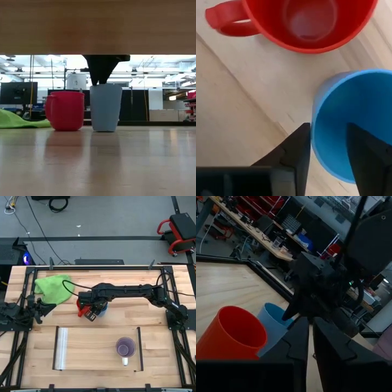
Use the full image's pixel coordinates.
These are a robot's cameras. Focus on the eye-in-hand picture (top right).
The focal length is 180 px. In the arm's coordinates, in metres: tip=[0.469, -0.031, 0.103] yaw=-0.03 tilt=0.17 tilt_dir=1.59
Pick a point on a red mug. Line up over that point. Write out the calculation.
Red mug: pixel (304, 22)
Where the gripper would land: (323, 97)
Error right in the picture ≈ -0.023 m
Error up in the picture ≈ 0.086 m
Picture right, in the arm's axes = (cos(yaw), sin(yaw)) = (cos(-0.03), sin(-0.03)) = (1.000, -0.030)
Picture up, in the arm's axes = (-sin(yaw), cos(yaw)) = (0.030, 1.000)
Move = error right · picture right + error up · picture up = -0.023 · (1.000, -0.030) + 0.086 · (0.030, 1.000) = (-0.020, 0.087) m
Target = tip + move = (0.469, -0.031) + (-0.020, 0.087) = (0.449, 0.056) m
Distance to move = √((-0.020)² + 0.087²) = 0.089 m
Already lined up (within 0.02 m)? 0.089 ≥ 0.02, so no
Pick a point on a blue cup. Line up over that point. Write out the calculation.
Blue cup: pixel (372, 122)
Where the gripper would land: (323, 97)
Error right in the picture ≈ 0.044 m
Error up in the picture ≈ -0.016 m
Picture right, in the arm's axes = (cos(yaw), sin(yaw)) = (cos(-0.03), sin(-0.03)) = (1.000, -0.030)
Picture up, in the arm's axes = (-sin(yaw), cos(yaw)) = (0.030, 1.000)
Move = error right · picture right + error up · picture up = 0.044 · (1.000, -0.030) + (-0.016) · (0.030, 1.000) = (0.044, -0.017) m
Target = tip + move = (0.469, -0.031) + (0.044, -0.017) = (0.513, -0.048) m
Distance to move = √(0.044² + (-0.017)²) = 0.047 m
Already lined up (within 0.02 m)? 0.047 ≥ 0.02, so no
